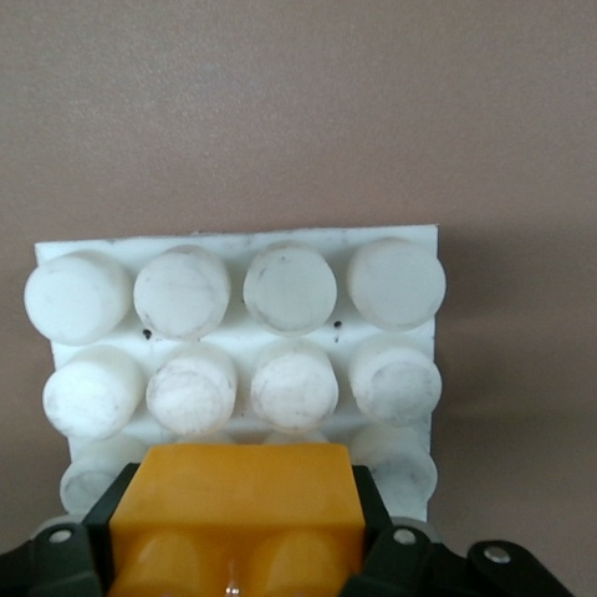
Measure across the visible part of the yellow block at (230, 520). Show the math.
Physical span ≈ 5.9 cm
Endpoints: (111, 520), (363, 520)
Span in pixels = 363 - 111 = 252 px
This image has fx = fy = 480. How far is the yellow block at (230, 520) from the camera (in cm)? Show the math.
Depth = focal length · physical span / span in pixels = 480 · 5.9 / 252 = 11.2 cm
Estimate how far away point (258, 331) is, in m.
0.15
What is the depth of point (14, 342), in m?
0.16
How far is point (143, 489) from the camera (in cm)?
12.0
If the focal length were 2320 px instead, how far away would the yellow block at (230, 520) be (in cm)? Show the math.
Depth = focal length · physical span / span in pixels = 2320 · 5.9 / 252 = 54.3 cm
